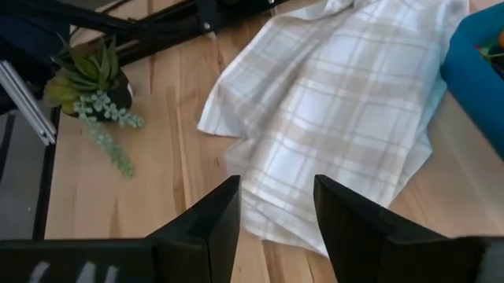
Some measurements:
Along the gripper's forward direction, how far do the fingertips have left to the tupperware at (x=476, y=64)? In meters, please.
0.150 m

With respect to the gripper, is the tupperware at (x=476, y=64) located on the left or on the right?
right

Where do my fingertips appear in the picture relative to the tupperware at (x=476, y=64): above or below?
below

